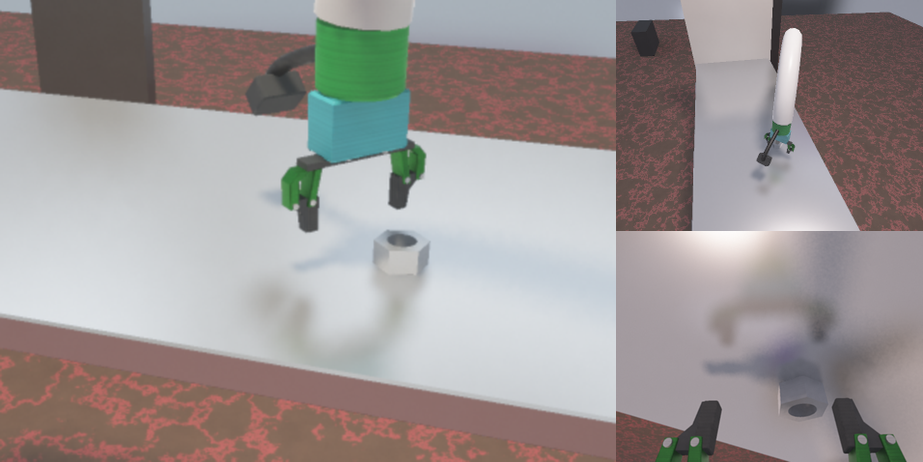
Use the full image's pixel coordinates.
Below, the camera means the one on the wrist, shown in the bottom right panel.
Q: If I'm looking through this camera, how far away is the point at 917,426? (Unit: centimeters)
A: 23.1 cm
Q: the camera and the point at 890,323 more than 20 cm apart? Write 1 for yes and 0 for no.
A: 0
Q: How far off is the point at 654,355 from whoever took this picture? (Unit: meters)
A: 0.134 m
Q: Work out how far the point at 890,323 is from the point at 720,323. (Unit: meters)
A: 0.108 m
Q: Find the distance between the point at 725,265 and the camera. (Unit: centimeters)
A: 9.0 cm
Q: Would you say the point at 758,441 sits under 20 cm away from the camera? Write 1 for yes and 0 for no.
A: 0
